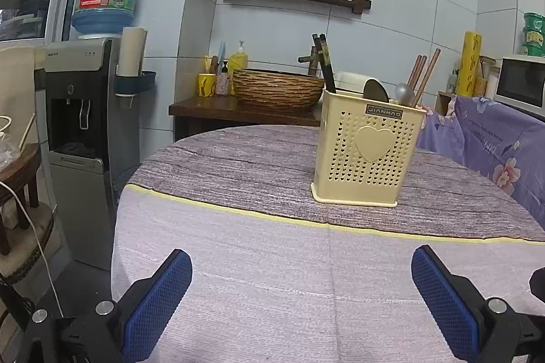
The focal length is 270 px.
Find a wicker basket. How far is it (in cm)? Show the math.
Pixel: (276, 86)
Edges: (274, 109), (278, 72)
Size in the image = √((278 − 274)² + (109 − 72)²) = 37 px
Actual size ≈ 13.8 cm
Distance from the camera = focal length × actual size / size in the image = 270 × 13.8 / 37 = 100.7 cm
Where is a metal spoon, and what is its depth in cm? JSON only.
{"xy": [404, 91], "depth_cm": 39.0}
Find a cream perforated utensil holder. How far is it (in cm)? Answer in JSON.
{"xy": [366, 153], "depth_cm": 36.7}
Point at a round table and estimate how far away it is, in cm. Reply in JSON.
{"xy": [256, 274], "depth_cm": 24.2}
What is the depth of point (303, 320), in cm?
19.9
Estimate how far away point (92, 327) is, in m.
0.050
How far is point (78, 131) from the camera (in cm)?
72.8
